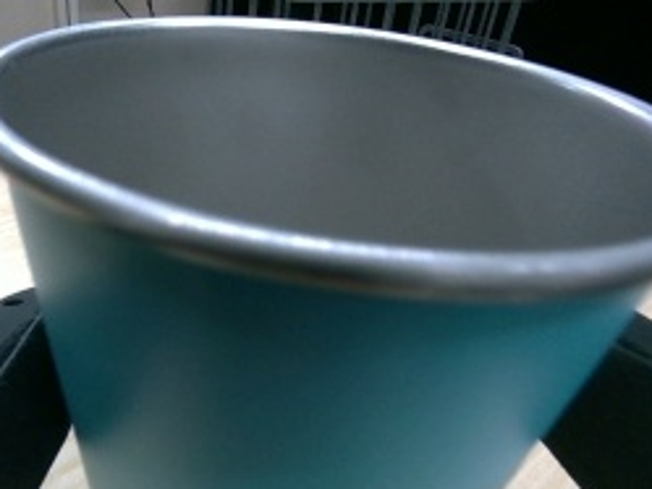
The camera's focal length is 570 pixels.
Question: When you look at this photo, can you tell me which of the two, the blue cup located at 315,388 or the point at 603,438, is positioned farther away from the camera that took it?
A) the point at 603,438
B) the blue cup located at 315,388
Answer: A

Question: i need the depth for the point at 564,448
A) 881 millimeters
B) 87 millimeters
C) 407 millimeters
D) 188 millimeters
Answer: B

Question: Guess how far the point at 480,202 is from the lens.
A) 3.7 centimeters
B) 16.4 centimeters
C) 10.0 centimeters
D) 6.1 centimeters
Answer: C

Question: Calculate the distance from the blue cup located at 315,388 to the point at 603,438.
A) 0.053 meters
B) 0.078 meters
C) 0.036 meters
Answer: A

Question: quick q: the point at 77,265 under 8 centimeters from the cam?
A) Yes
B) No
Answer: A

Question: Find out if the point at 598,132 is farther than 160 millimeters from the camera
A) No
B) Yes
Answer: A

